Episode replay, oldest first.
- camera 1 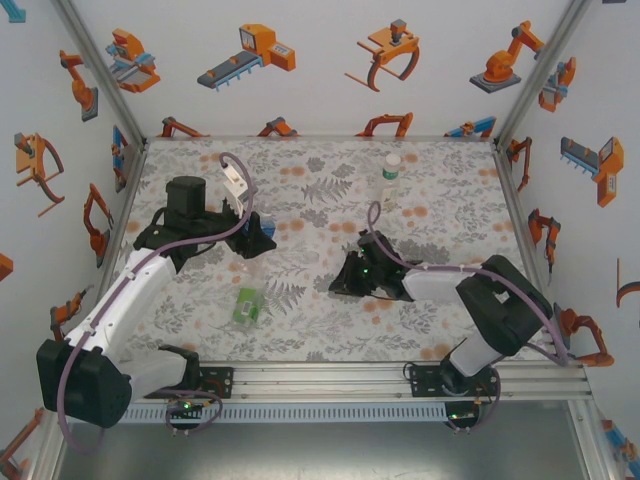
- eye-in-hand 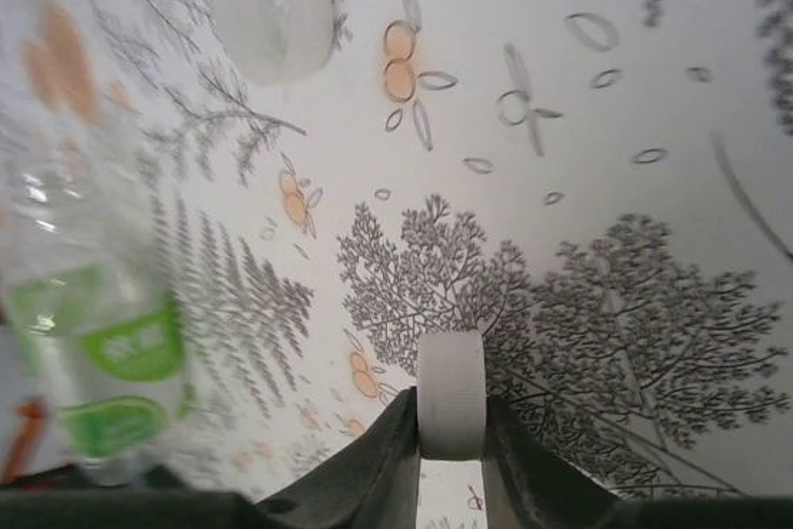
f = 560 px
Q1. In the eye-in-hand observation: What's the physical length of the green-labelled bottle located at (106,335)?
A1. 0.213 m.

